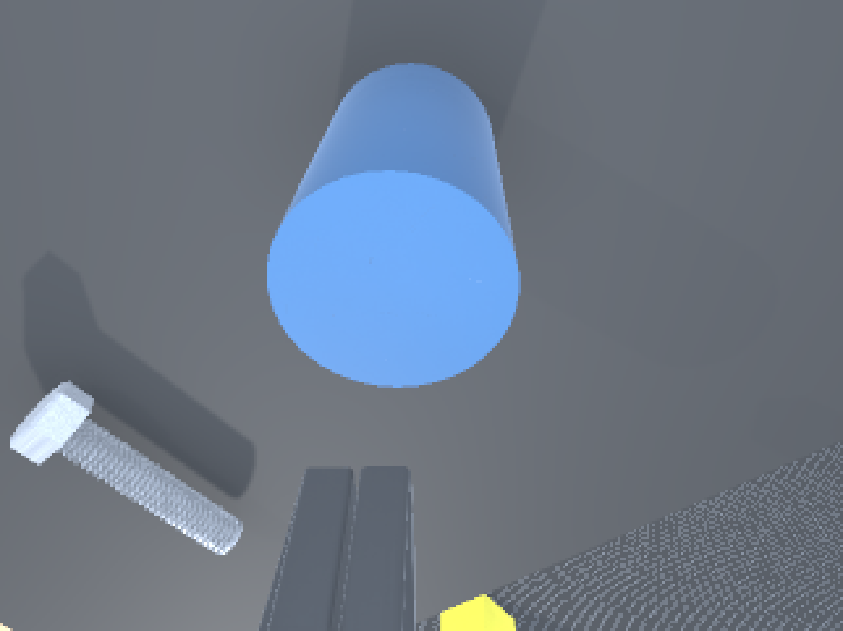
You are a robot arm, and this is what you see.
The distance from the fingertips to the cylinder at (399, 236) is forty-eight millimetres.
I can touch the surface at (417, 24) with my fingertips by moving eight millimetres to the right, fifty-nine millimetres up and one hundred sixteen millimetres forward.
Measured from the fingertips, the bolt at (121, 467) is one hundred seventy-eight millimetres away.
